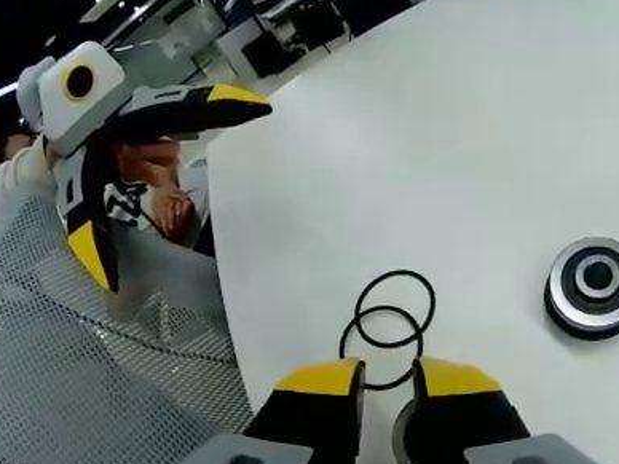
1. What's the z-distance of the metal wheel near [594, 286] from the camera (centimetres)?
Approx. 9.5 centimetres
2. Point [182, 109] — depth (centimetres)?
Approx. 22.8 centimetres
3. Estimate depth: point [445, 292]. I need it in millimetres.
Approx. 154 millimetres
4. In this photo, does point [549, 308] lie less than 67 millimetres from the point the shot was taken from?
No
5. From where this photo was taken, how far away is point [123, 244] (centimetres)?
Approx. 24.6 centimetres
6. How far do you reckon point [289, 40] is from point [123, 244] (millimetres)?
Approx. 3932 millimetres
